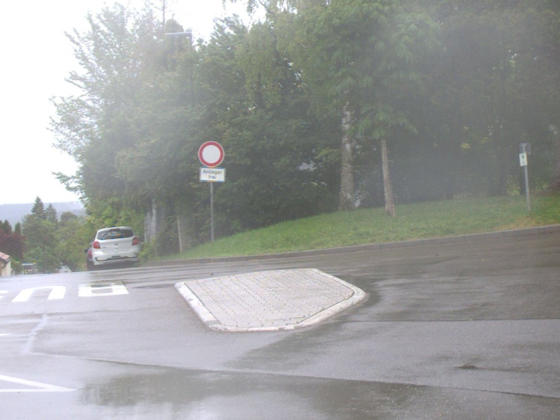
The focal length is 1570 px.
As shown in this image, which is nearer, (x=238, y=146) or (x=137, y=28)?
(x=238, y=146)

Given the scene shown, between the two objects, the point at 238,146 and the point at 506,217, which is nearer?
the point at 506,217

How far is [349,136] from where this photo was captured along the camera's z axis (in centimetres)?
3997

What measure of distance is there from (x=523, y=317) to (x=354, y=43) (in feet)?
61.2

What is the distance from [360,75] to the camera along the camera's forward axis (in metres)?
32.6

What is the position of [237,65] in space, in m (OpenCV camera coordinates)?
(-1.08, -3.66, 40.14)

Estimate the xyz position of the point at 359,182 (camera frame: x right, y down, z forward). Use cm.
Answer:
(187, -65, 3727)

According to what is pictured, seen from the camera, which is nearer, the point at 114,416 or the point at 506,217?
the point at 114,416

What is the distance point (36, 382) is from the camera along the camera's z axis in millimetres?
10843

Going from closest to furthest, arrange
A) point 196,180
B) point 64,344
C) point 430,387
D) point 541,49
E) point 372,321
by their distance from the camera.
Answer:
point 430,387 < point 64,344 < point 372,321 < point 541,49 < point 196,180

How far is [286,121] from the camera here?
39.7 meters

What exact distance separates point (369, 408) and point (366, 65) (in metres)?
28.1

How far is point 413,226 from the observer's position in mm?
30289

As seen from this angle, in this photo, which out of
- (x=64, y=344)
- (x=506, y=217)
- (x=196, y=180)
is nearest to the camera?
(x=64, y=344)

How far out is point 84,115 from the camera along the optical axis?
63618 millimetres

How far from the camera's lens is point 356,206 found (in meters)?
37.2

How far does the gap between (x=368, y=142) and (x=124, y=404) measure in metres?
30.2

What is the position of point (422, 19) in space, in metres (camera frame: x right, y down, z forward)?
(2.90, -3.85, 31.97)

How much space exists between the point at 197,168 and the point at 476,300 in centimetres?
2474

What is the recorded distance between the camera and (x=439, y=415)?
30.2 feet

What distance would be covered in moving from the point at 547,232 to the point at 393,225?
9.73 feet

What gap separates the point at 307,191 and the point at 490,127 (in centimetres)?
593

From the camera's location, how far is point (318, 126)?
41.6 m
